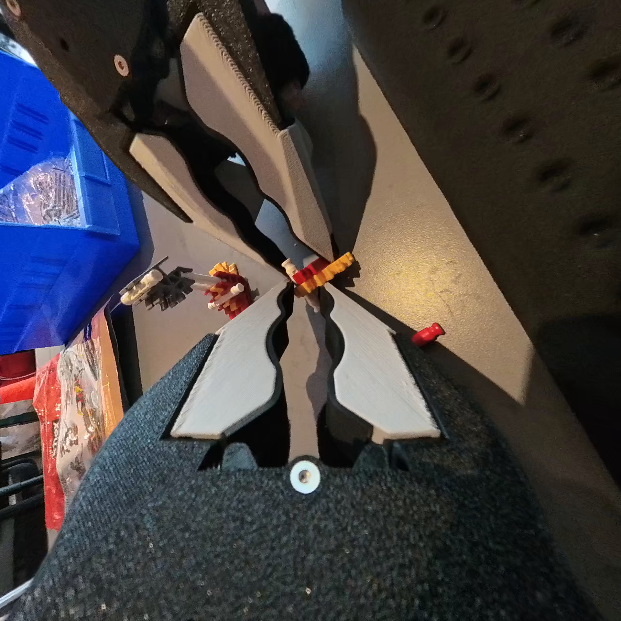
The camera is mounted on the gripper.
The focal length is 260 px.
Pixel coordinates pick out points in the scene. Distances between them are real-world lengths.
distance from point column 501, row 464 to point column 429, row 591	3.2cm
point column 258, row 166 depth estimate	11.0cm
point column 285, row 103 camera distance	10.0cm
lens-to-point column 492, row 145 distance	9.6cm
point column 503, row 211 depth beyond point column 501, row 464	3.7cm
